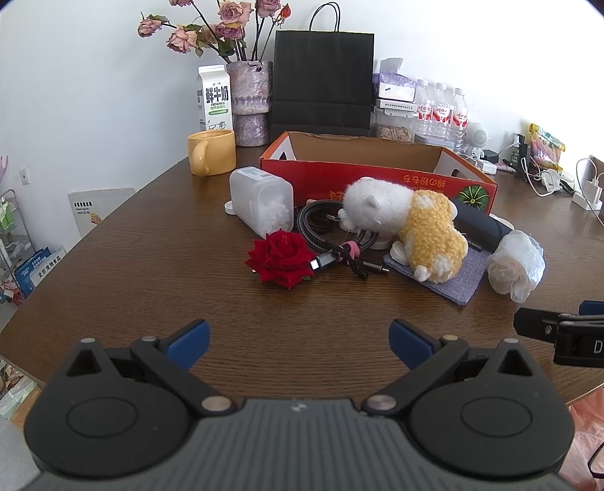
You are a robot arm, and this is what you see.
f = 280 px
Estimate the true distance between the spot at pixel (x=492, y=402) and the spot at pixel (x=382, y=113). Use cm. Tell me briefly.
It comes to 72.2 cm.
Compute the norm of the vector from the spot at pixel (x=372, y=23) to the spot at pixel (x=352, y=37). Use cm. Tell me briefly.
Best guess: 15.1 cm.
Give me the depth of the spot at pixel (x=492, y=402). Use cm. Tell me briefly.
Around 4.9 cm.
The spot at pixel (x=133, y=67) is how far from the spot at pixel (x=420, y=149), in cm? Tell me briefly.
The distance is about 92.3 cm.
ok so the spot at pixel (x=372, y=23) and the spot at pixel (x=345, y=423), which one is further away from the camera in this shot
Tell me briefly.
The spot at pixel (x=372, y=23), I'd say.
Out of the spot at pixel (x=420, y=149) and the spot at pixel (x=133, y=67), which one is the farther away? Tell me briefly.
It's the spot at pixel (x=133, y=67).
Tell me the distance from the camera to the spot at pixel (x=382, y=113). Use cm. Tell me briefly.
The camera is 63.5 cm from the spot at pixel (x=382, y=113).
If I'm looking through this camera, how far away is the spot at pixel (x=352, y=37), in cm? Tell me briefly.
Looks like 54.6 cm.
